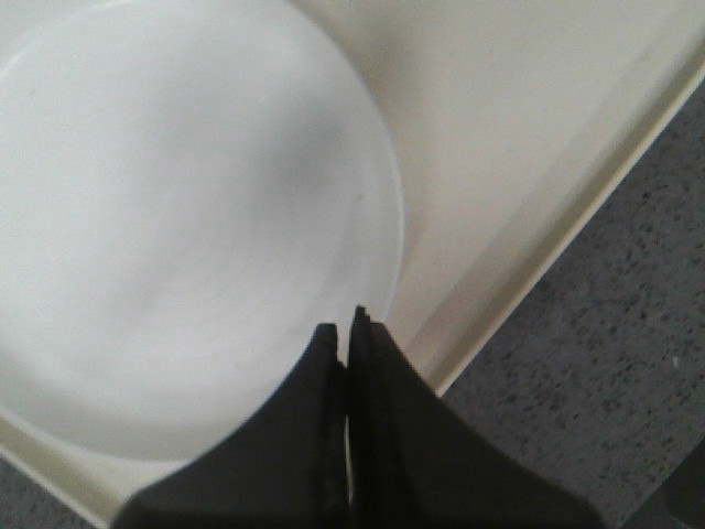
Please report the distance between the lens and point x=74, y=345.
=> 205 millimetres
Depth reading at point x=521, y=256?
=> 192 millimetres
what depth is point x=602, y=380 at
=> 196 millimetres
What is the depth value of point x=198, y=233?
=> 198 millimetres
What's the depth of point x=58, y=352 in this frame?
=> 205 millimetres
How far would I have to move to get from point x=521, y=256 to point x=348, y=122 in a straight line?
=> 77 millimetres
